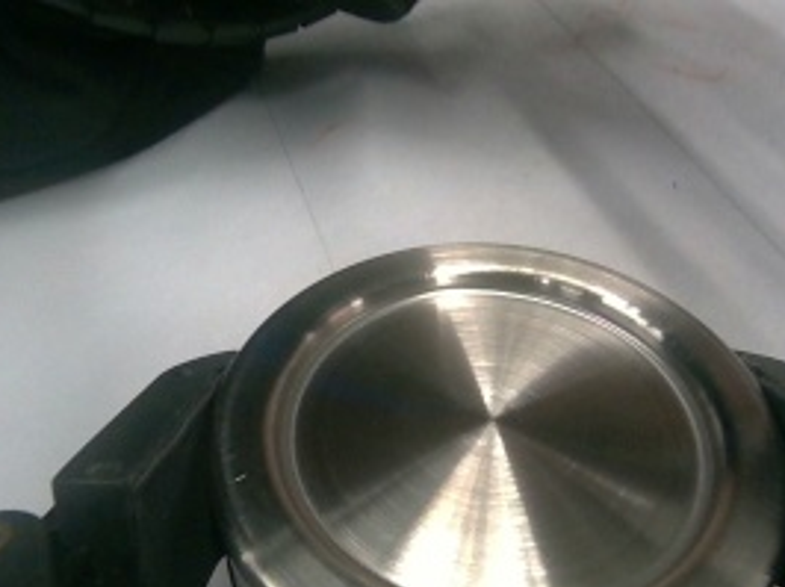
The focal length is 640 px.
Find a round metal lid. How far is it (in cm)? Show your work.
Location: (503, 485)
Edge pixels: (219, 473), (783, 473)
Size in the image = 783 - 219 = 564 px
Physical size ≈ 6.3 cm
Depth = focal length · physical size / size in the image = 640 · 6.3 / 564 = 7.1 cm
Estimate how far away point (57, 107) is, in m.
0.17
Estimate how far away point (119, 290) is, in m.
0.14
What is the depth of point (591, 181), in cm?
15.5
